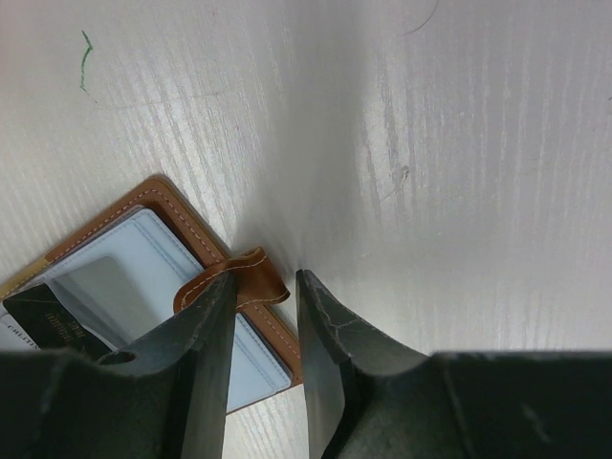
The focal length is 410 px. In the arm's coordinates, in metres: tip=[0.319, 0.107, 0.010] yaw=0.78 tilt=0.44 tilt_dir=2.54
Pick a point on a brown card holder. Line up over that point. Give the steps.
Brown card holder: pixel (263, 292)
Where the gripper would land: (264, 276)
Offset right in the picture ≈ -0.001 m
Offset up in the picture ≈ -0.006 m
Picture right, in the arm's axes = (cos(yaw), sin(yaw)) = (cos(0.78), sin(0.78)) = (0.711, 0.703)
Picture up, in the arm's axes = (-sin(yaw), cos(yaw)) = (-0.703, 0.711)
Move = offset right × picture right + offset up × picture up = -0.001 × (0.711, 0.703) + (-0.006) × (-0.703, 0.711) = (0.004, -0.005) m
New position = tip + move = (0.319, 0.107) + (0.004, -0.005) = (0.323, 0.102) m
Length of the move = √(0.004² + (-0.005)²) = 0.006 m
Lined up to begin with (within 0.02 m)? 0.006 < 0.02, so yes
